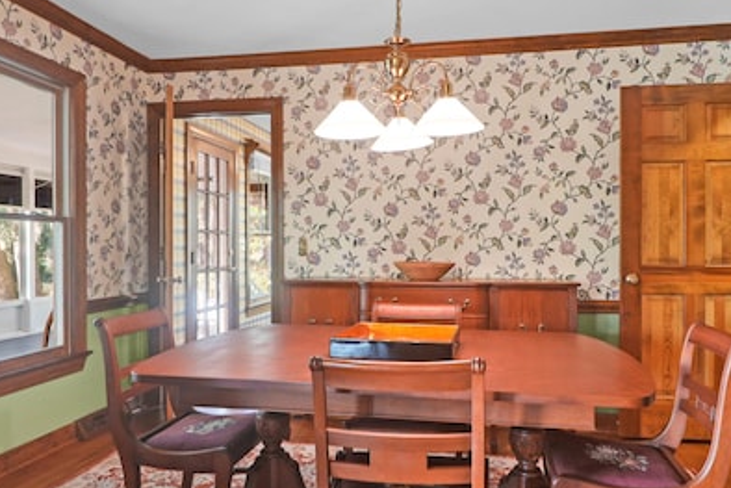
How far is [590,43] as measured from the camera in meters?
3.39

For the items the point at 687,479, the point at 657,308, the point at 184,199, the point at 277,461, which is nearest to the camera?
the point at 687,479

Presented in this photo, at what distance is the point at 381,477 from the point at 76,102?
9.74ft

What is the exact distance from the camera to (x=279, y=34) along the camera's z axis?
11.2 ft

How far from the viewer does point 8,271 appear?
19.0 ft

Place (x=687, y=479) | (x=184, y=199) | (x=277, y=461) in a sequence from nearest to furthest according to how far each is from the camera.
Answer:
(x=687, y=479) → (x=277, y=461) → (x=184, y=199)

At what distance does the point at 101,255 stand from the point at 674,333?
3.61 meters

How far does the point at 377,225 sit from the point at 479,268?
0.75m

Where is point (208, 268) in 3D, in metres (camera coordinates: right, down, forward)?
(-1.27, 0.20, 4.39)

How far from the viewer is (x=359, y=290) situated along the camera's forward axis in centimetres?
334

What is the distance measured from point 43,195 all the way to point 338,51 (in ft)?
12.0

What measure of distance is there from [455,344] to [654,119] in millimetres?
2231

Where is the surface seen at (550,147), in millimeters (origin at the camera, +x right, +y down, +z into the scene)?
(1201, -626, 3476)

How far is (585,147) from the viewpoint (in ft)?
11.3

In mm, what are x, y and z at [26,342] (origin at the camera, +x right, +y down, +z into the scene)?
(-3840, 1119, 6167)

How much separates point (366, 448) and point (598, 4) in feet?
9.01

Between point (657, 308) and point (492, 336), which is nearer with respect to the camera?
point (492, 336)

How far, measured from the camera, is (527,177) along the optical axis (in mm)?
3500

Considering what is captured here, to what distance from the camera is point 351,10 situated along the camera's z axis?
3.04 metres

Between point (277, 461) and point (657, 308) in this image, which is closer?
point (277, 461)

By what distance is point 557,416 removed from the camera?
4.83ft

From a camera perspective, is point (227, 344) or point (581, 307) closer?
point (227, 344)

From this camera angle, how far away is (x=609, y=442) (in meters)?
1.86
